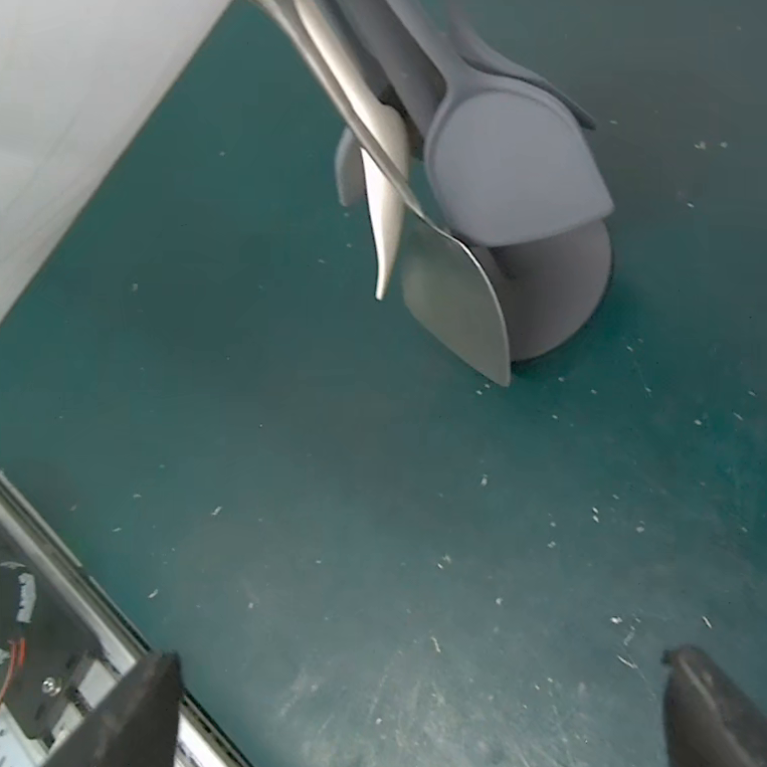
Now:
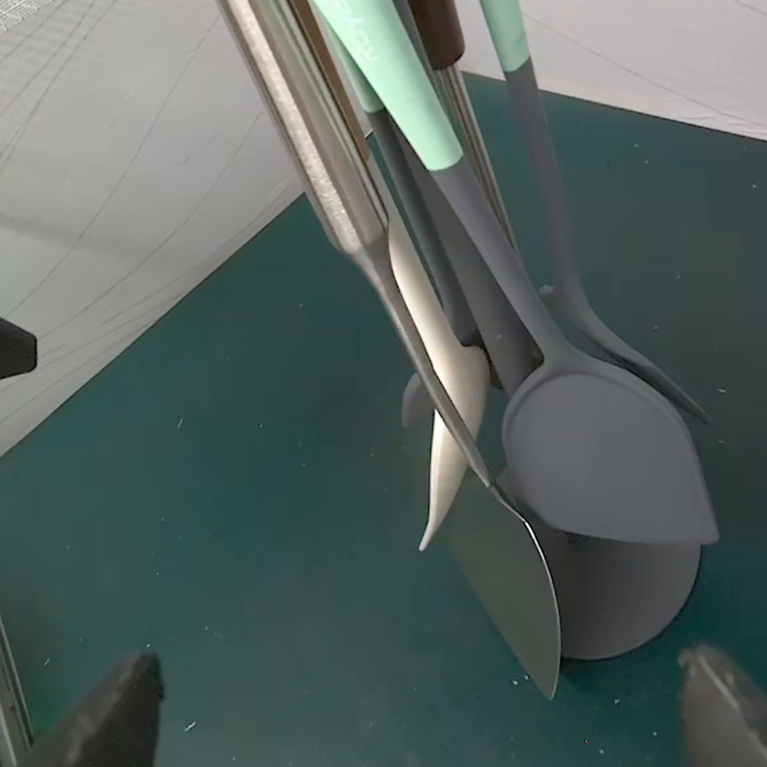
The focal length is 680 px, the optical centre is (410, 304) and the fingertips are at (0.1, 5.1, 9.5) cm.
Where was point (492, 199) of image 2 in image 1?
out of view
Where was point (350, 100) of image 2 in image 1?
out of view
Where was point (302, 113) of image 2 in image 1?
out of view
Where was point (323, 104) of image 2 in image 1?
out of view
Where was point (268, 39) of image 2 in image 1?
out of view
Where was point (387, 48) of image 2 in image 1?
out of view
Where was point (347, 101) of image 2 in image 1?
out of view
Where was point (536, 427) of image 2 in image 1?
[453, 154]
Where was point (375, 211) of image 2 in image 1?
out of view
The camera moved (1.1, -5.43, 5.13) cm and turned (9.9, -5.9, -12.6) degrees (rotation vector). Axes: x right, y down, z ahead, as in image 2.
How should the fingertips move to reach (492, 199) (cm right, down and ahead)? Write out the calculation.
In image 1: out of view, so can't triangulate
Depth ~ 25.4 cm
Right of the camera ~ 3.1 cm
Down from the camera ~ -3.7 cm
From the fingertips = (right, down, depth) - fingertips = (3.1, -3.7, 25.4) - (0.1, 5.1, 9.5) = (3.0, -8.8, 15.9) cm
Between the fingers? no
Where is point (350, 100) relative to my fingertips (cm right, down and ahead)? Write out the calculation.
In image 1: out of view, so can't triangulate
Depth ~ 21.4 cm
Right of the camera ~ -1.9 cm
Down from the camera ~ -6.0 cm
From the fingertips = (right, down, depth) - fingertips = (-1.9, -6.0, 21.4) - (0.1, 5.1, 9.5) = (-2.0, -11.1, 11.9) cm
Between the fingers? no
